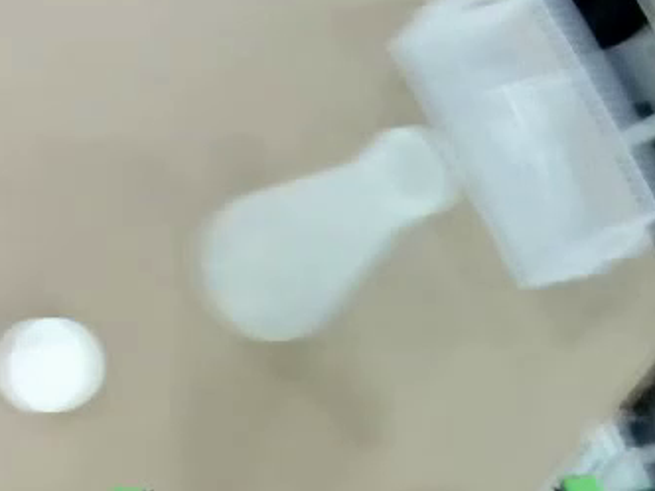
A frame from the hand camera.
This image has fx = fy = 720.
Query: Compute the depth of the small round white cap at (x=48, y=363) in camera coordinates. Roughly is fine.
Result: 38 cm
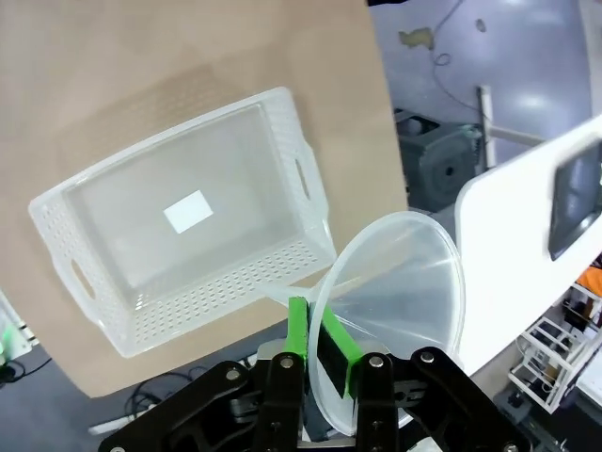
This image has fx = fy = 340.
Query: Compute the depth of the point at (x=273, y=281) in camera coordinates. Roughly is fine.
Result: 40 cm
